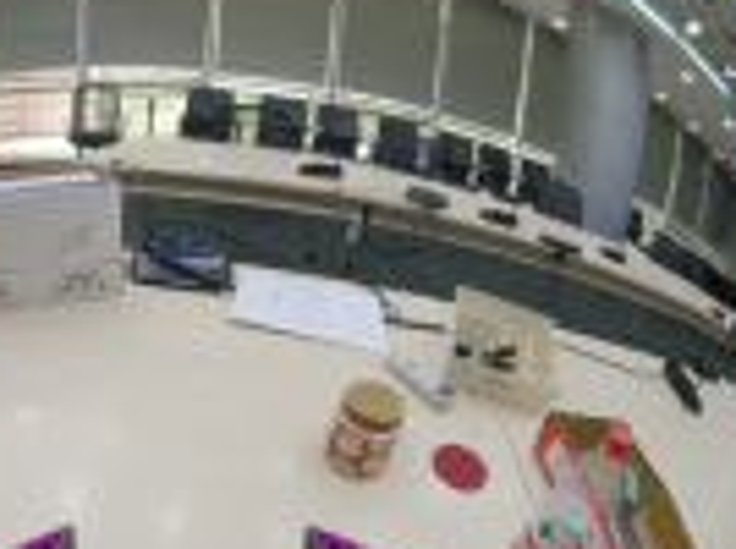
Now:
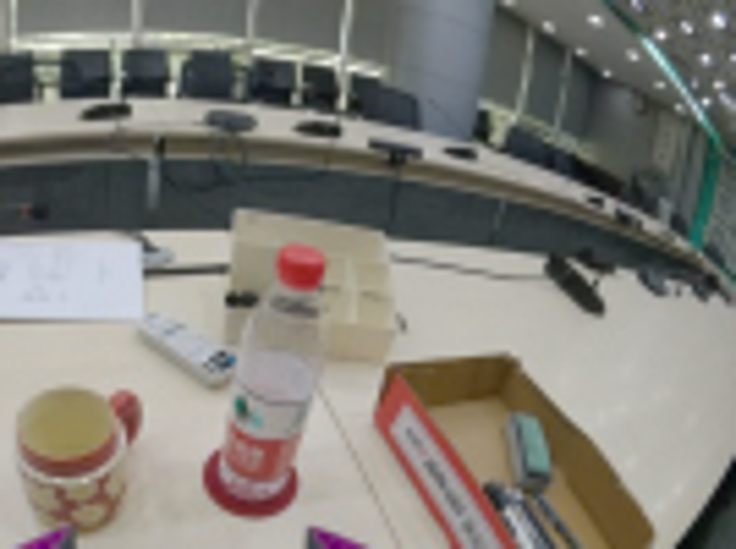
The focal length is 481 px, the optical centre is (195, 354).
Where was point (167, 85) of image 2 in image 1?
[358, 145]
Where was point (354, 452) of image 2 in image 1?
[520, 467]
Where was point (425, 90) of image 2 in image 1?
[588, 186]
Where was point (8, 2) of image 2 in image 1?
[211, 38]
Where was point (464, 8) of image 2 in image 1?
[623, 105]
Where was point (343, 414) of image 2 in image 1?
[514, 441]
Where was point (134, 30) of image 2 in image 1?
[328, 85]
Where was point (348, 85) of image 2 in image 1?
[520, 168]
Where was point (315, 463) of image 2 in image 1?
[497, 468]
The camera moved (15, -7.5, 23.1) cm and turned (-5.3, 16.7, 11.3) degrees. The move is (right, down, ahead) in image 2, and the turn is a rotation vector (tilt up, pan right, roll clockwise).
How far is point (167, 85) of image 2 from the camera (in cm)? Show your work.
Same point in image 1: (358, 145)
Lens distortion: too large to triangulate
Estimated depth: about 428.0 cm
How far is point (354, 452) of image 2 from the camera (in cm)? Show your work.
Same point in image 1: (520, 467)
Lens distortion: too large to triangulate
Estimated depth: about 47.8 cm
